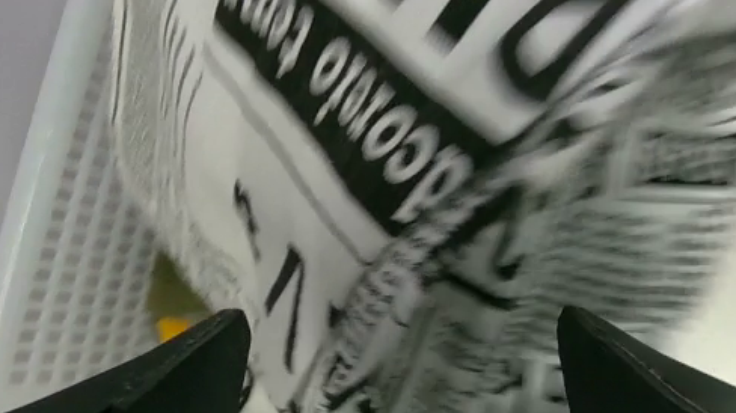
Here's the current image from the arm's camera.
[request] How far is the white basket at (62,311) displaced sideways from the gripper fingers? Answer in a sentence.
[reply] My estimate is 6.7 in to the left.
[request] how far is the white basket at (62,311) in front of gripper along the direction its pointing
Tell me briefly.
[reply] Still 3.3 in.
